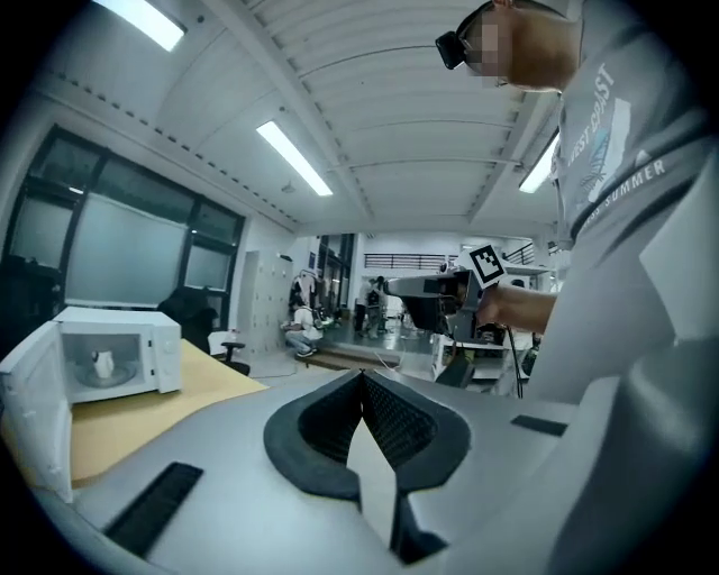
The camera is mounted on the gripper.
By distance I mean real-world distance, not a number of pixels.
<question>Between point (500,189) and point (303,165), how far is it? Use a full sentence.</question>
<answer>Between point (303,165) and point (500,189), the distance is 9.0 ft.</answer>
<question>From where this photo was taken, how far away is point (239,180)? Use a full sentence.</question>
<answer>Point (239,180) appears at a camera distance of 7.2 ft.</answer>
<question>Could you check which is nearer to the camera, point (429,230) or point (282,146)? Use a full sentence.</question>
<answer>Comparing point (429,230) and point (282,146), the smaller distance from the camera belongs to point (282,146).</answer>
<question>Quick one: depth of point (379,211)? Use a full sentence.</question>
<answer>The estimated depth of point (379,211) from the camera is 10.4 ft.</answer>
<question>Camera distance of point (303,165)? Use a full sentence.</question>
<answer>The distance from the camera to point (303,165) is 5.1 ft.</answer>
